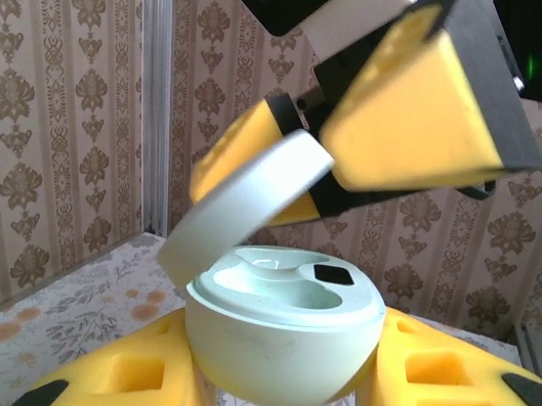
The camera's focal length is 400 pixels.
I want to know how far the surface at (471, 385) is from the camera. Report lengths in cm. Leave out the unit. 6.1
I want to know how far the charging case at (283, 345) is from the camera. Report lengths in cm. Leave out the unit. 6.2
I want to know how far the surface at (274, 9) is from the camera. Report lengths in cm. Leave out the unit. 16.8
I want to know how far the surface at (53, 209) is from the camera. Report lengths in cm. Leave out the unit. 66.4
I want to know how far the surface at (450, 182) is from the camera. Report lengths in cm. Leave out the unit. 9.7
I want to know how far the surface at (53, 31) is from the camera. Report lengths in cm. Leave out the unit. 58.5
